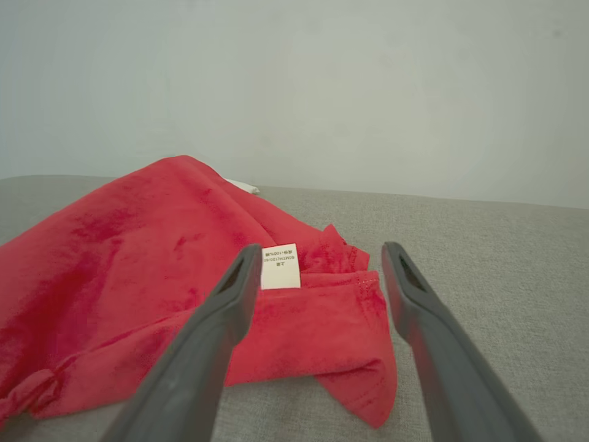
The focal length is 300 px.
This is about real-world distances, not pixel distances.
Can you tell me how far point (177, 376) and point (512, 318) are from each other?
23.2cm

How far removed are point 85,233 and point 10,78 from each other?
0.696 m

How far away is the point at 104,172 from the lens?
0.764 m

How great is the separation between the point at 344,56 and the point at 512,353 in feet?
1.629

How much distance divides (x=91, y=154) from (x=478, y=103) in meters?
0.817

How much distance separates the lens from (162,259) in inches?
10.36

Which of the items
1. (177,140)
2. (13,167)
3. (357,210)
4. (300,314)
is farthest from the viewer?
(13,167)

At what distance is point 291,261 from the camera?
0.208 meters

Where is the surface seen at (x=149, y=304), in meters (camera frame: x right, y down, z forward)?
(-0.105, 0.061, 0.229)

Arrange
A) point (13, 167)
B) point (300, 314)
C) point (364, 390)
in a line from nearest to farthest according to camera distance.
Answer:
point (364, 390) < point (300, 314) < point (13, 167)

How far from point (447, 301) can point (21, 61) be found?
915 millimetres

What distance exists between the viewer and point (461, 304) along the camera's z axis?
21.4cm

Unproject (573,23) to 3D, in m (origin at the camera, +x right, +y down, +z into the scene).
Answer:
(0.410, -0.296, 0.398)

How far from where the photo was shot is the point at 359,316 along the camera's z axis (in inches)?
7.33

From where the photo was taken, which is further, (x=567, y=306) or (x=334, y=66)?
(x=334, y=66)

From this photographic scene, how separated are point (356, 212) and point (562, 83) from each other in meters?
0.418

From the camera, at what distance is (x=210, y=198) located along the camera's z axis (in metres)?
0.316

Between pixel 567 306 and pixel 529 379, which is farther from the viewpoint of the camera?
pixel 567 306

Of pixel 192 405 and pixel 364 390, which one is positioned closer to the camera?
pixel 192 405

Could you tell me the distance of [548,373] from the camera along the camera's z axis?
160 mm

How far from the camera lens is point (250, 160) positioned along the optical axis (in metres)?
0.647

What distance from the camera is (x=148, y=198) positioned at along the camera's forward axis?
330 millimetres

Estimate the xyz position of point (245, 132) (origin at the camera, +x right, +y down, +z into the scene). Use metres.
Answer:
(-0.094, -0.172, 0.622)
